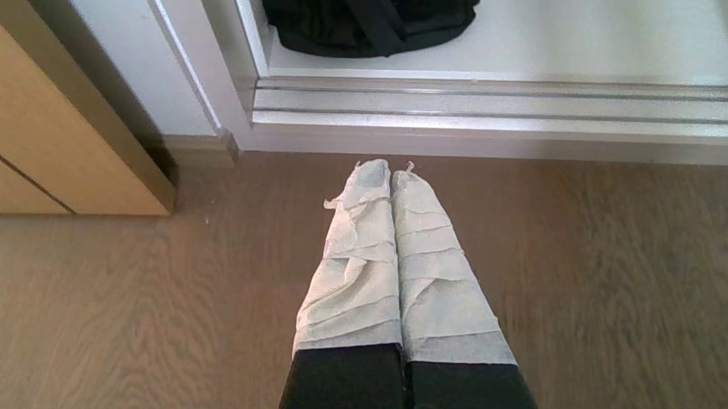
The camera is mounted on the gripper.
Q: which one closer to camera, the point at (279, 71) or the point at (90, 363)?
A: The point at (90, 363).
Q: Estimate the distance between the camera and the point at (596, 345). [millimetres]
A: 702 mm.
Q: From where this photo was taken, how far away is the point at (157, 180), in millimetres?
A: 697 mm.
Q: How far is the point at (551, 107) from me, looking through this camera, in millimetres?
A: 780 mm.
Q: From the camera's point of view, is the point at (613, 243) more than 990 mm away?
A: No.
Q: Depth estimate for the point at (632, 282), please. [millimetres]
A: 741 mm.
